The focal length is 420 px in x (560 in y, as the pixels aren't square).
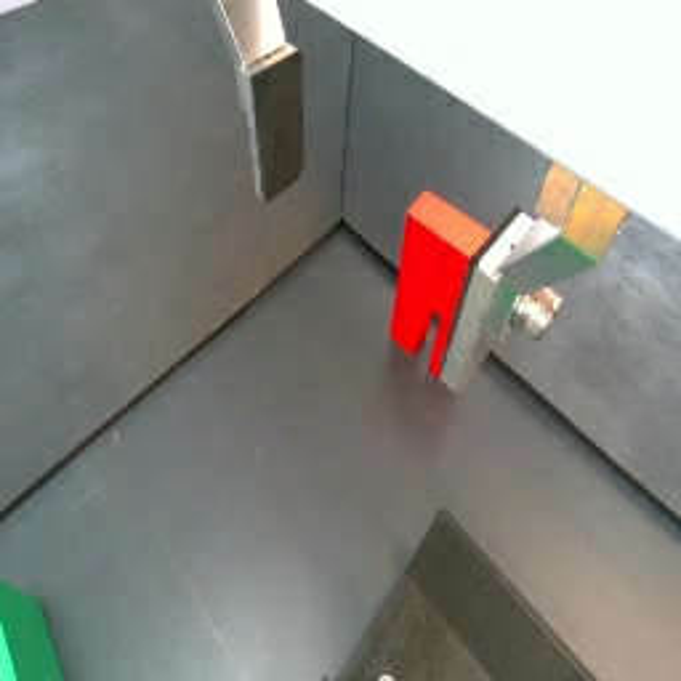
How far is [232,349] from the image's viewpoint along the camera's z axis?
1.145 ft

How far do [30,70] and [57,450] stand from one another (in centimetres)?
19.5

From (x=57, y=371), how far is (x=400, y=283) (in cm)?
25.1

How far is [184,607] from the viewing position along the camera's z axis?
0.258 m

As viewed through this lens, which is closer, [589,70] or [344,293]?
[589,70]

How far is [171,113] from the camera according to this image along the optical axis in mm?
323

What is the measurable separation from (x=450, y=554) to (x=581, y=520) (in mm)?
109

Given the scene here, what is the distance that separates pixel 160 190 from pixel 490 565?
302 millimetres

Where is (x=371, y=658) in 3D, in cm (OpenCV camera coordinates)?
(2.2, 13.7, 23.9)

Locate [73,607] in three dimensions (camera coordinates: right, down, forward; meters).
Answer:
(-0.161, 0.123, 0.256)

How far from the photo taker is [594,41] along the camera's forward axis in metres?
0.061

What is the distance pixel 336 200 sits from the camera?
0.406m

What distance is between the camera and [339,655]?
0.247 metres

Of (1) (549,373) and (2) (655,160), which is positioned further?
(1) (549,373)

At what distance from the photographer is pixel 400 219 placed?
0.377 metres

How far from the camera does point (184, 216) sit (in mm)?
331

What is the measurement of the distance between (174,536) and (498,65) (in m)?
0.280

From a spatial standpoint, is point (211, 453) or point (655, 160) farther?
point (211, 453)

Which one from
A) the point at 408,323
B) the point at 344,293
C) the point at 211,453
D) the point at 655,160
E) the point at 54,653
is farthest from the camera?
the point at 344,293

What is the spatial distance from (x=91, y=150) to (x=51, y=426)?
5.91 inches

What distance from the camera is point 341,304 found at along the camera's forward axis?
373 mm

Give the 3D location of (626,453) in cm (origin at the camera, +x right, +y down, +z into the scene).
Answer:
(20.6, 5.8, 28.9)

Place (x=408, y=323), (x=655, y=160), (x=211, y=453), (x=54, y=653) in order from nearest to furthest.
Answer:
(x=655, y=160) → (x=54, y=653) → (x=211, y=453) → (x=408, y=323)
